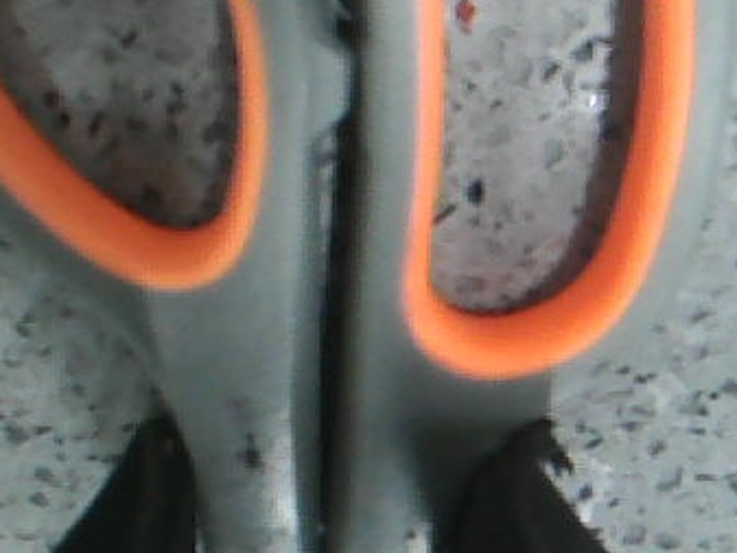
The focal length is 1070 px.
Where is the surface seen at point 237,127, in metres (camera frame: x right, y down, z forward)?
(-0.013, -0.015, 0.106)

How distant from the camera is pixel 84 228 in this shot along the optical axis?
101 millimetres

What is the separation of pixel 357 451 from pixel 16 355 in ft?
0.130

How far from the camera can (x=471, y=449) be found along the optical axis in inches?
4.28

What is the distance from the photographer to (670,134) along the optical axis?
10.3 cm

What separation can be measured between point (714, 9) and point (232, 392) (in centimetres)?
5.7

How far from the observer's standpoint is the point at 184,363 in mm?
103

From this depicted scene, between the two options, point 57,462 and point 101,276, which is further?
point 57,462

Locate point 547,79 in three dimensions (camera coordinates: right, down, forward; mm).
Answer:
(17, -19, 104)

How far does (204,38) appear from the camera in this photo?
0.103m

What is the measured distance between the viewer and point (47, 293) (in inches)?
4.51

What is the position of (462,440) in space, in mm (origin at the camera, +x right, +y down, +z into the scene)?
(9, 16, 109)

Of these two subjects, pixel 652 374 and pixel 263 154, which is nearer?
pixel 263 154

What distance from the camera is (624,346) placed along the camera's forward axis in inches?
4.47

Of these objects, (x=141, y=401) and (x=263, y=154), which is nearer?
(x=263, y=154)

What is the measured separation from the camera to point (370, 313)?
0.339ft

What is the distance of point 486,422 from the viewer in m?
0.109

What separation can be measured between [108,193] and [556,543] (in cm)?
5.5

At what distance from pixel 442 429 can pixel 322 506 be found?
0.61 inches
